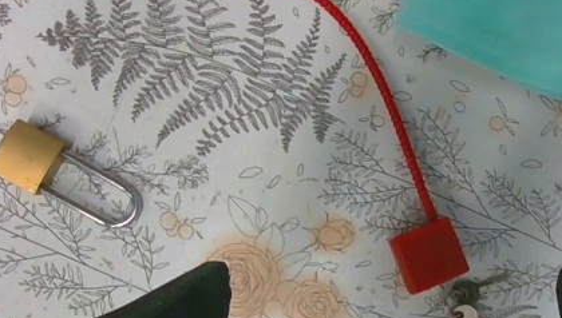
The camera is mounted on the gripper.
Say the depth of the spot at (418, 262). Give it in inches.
11.2
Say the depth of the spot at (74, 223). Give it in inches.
12.8
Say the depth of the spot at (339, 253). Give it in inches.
12.1
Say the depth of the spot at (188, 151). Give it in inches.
12.6
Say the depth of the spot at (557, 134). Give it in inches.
11.7
